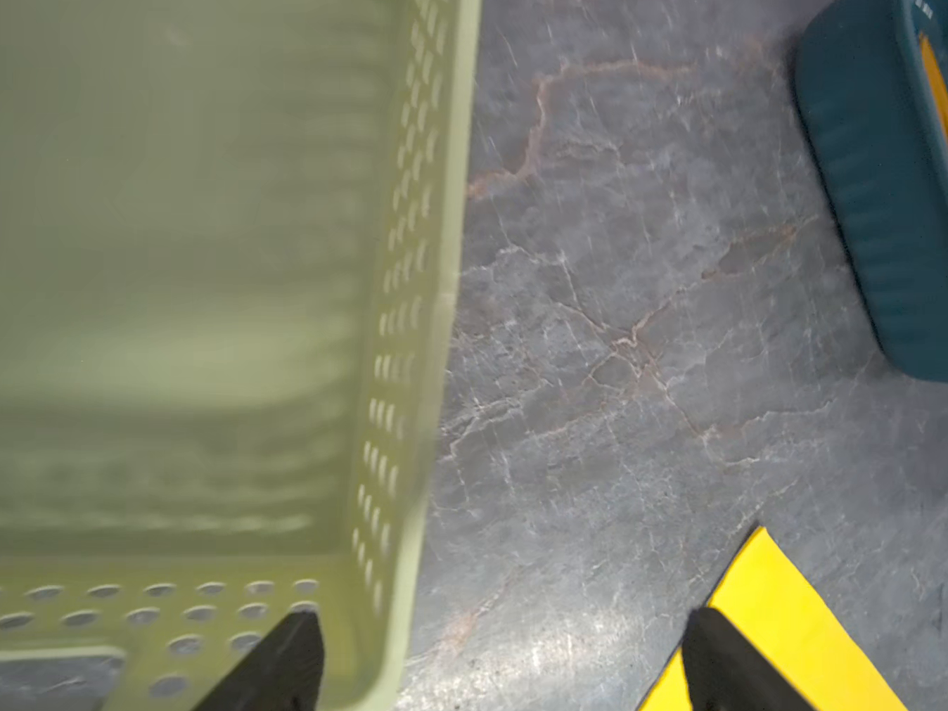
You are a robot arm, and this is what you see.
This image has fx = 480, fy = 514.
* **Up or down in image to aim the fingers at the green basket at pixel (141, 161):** up
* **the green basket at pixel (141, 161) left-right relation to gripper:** left
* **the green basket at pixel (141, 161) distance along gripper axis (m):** 0.121
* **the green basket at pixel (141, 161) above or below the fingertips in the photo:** above
